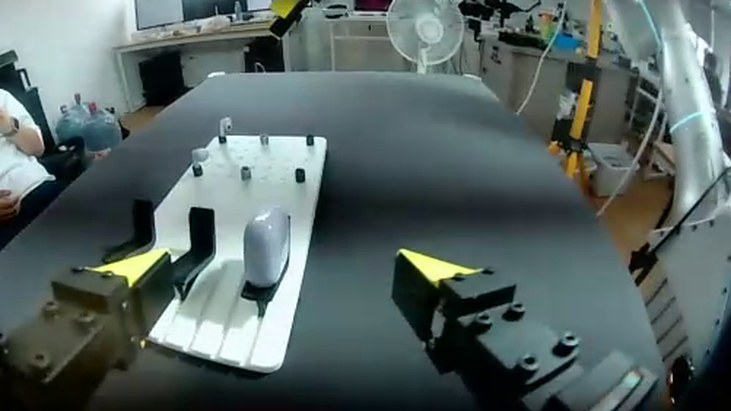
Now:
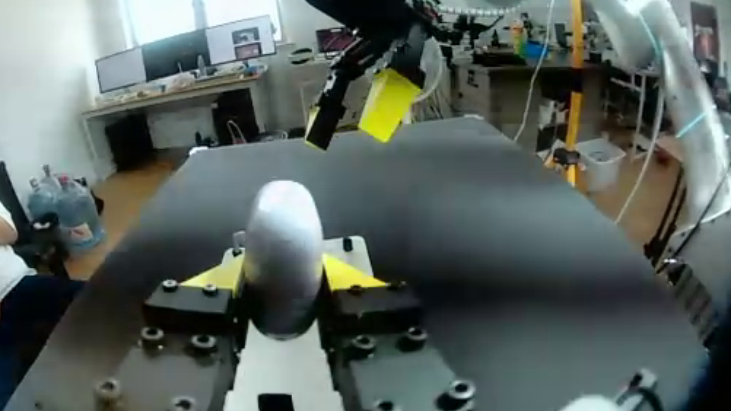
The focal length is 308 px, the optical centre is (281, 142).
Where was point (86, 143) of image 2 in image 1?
[119, 76]
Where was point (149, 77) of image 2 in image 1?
[186, 18]
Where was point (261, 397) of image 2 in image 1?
[194, 211]
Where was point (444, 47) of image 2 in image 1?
[472, 20]
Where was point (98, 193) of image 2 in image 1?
[125, 123]
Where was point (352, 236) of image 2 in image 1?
[316, 136]
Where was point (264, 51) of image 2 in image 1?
hidden
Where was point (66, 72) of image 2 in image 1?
[104, 8]
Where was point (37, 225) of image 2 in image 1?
[62, 147]
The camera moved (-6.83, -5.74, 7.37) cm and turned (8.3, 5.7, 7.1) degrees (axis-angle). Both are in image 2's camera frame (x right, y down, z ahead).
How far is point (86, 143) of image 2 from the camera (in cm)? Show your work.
Match in image 1: (119, 76)
Lens distortion: too large to triangulate
Depth ≈ 246.5 cm
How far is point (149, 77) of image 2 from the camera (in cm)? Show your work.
Match in image 1: (186, 18)
Lens distortion: too large to triangulate
Depth ≈ 254.6 cm
